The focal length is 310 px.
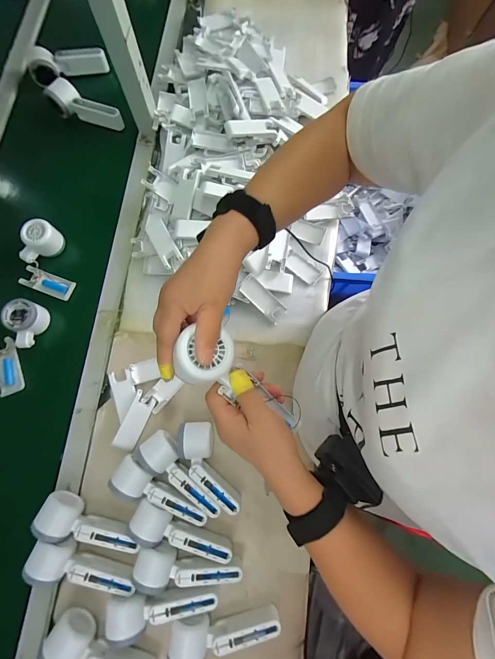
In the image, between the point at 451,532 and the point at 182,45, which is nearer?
the point at 451,532

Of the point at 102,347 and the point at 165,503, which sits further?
the point at 102,347

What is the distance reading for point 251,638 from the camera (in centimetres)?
45.4

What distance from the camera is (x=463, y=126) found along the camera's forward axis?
0.224 meters

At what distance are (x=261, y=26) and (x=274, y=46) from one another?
0.085m

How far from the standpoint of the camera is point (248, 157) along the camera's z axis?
0.604m

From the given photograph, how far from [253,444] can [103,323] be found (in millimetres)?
428

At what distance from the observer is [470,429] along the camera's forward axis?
0.187 meters

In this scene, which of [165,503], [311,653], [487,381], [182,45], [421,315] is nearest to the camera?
[487,381]

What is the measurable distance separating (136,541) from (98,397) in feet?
0.799

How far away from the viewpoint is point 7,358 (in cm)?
55.0

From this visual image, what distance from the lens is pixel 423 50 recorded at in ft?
5.001

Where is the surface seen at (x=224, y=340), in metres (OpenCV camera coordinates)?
(-0.023, 0.011, 0.305)

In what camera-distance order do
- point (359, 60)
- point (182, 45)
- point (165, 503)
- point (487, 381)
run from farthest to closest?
point (359, 60) → point (182, 45) → point (165, 503) → point (487, 381)

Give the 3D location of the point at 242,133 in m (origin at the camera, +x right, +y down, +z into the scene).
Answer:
(-0.009, -0.377, 0.593)

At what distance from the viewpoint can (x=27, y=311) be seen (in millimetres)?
542

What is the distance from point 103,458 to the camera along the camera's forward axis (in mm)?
534

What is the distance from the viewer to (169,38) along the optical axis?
0.770m

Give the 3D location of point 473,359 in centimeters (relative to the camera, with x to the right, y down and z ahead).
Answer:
(13.9, 1.9, 18.9)

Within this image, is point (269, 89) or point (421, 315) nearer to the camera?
point (421, 315)

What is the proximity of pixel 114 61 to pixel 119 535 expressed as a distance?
786 millimetres

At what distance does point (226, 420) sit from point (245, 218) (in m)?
0.195

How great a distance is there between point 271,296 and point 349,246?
1.238 ft
